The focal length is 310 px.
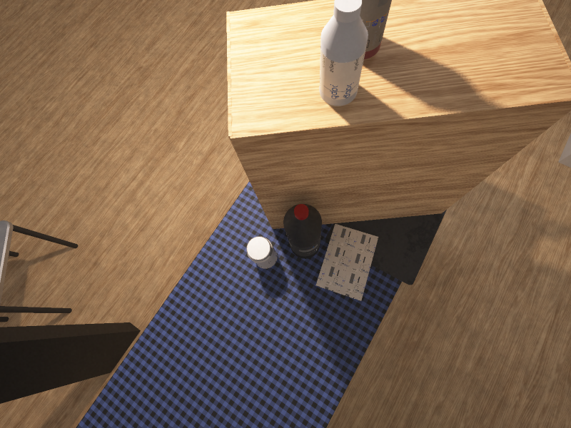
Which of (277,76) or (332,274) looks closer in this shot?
(277,76)

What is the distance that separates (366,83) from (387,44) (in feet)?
0.27

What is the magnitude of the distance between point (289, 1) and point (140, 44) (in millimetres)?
1194

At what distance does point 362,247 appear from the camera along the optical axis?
2.943ft

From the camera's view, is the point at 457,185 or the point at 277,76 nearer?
the point at 277,76

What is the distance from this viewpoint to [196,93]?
2.18m

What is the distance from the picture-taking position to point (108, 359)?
1550 millimetres

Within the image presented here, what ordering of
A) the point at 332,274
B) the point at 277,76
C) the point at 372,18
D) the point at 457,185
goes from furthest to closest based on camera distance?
1. the point at 332,274
2. the point at 457,185
3. the point at 277,76
4. the point at 372,18

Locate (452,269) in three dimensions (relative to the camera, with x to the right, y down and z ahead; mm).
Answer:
(896, 298, 1660)

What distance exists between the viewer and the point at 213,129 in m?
2.07

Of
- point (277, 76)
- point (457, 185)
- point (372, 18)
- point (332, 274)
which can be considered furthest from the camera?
point (332, 274)

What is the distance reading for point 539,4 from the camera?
0.49m

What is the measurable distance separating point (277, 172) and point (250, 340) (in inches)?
20.24

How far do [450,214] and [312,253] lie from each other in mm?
1247

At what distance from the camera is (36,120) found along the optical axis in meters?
2.22

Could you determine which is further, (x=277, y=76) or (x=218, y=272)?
(x=218, y=272)

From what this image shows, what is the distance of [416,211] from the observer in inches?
34.69

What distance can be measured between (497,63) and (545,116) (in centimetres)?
10.9

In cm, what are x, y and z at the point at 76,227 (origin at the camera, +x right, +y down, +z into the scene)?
(-131.0, 8.3, 192.9)

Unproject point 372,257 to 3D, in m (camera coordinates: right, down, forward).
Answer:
(0.249, 0.126, 0.885)

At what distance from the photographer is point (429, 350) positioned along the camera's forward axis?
1.55 m

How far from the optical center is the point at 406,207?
0.84 m

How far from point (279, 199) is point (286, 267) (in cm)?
27.2
